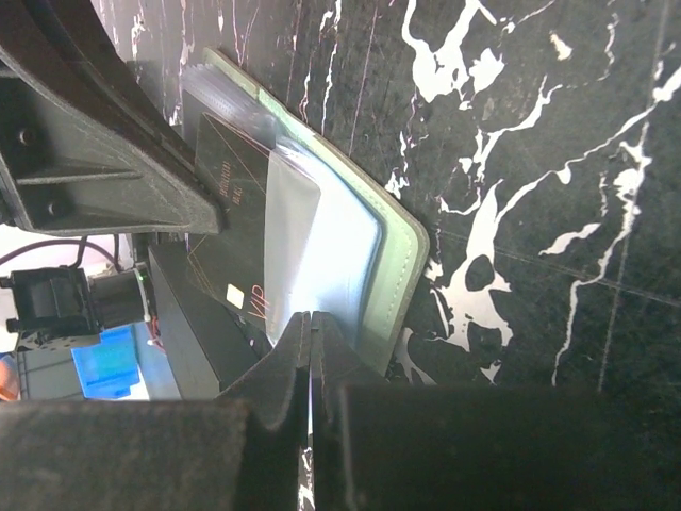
**Question:** Between the dark card @ (x=223, y=181) and point (x=611, y=329), how far is it?
**Answer:** 13.5 cm

**Question:** Between point (x=438, y=259) and point (x=580, y=164), how far is it?
**Answer:** 4.1 cm

**Question:** Between point (x=54, y=291) and point (x=320, y=145), how far is it?
**Answer:** 43.7 cm

**Question:** Between point (x=312, y=65) and point (x=245, y=125), how far is it?
**Answer:** 3.4 cm

**Question:** What distance separates the dark card @ (x=223, y=181) from the camera?
**Answer:** 17.3 cm

